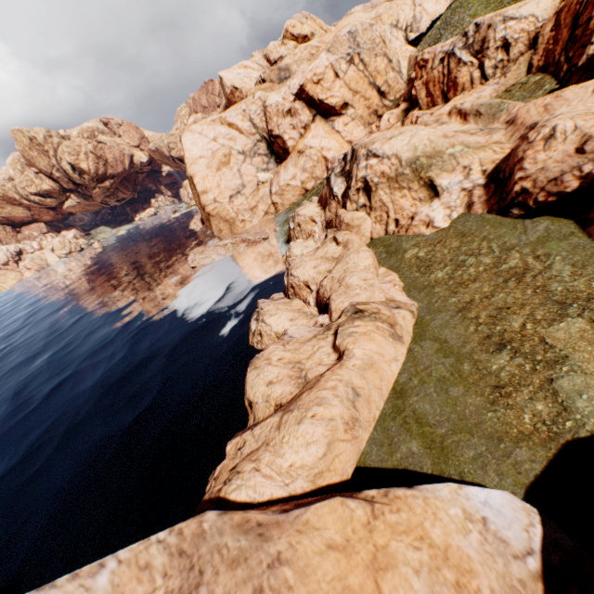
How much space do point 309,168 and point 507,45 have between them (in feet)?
95.2

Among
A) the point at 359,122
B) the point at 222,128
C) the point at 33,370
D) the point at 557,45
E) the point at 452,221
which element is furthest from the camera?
the point at 222,128

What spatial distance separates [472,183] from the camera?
2048 cm

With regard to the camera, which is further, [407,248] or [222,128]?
[222,128]

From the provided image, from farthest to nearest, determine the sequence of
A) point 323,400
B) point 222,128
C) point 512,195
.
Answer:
point 222,128 → point 512,195 → point 323,400

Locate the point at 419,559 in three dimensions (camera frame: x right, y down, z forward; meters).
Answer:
(2.89, 6.16, 6.98)

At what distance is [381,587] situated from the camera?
253 inches

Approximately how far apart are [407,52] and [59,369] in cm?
8068

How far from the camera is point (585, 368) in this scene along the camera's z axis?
10320 mm

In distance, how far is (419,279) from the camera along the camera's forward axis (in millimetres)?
18812

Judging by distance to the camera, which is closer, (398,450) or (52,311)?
(398,450)

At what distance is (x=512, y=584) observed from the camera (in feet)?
22.6

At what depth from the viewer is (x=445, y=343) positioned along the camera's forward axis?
1436 cm

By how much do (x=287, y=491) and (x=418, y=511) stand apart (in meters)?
3.58

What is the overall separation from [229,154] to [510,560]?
2634 inches

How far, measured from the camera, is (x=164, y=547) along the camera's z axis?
711 cm

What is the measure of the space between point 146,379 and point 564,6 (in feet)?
173

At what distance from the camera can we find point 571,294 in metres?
12.6

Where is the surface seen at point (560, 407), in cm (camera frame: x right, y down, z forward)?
(878, 370, 991)

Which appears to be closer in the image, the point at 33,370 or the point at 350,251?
the point at 350,251

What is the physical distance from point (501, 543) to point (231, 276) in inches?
1360

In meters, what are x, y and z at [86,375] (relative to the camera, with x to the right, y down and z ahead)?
(-20.90, 7.80, 29.53)

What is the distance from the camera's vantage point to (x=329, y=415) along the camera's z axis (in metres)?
9.78
